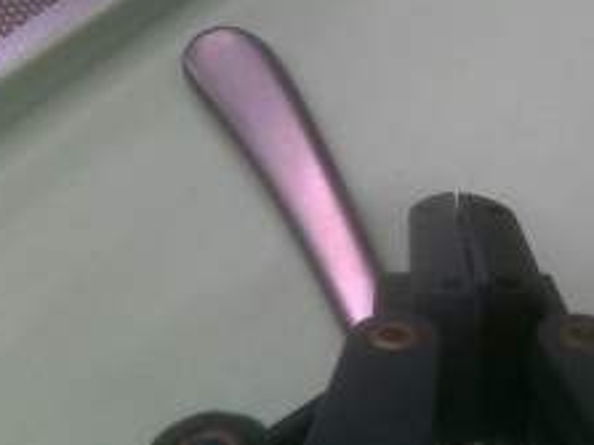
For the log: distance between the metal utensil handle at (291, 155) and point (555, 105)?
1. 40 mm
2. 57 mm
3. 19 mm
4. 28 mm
2. 57 mm

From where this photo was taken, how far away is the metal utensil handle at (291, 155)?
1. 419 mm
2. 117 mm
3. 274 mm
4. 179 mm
2. 117 mm

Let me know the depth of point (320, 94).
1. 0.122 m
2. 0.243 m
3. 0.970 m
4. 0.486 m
1. 0.122 m

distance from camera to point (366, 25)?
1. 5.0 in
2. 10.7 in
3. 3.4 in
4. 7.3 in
1. 5.0 in

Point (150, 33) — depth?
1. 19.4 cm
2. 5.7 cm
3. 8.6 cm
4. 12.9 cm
4. 12.9 cm

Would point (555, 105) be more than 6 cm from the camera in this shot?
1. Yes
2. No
1. Yes

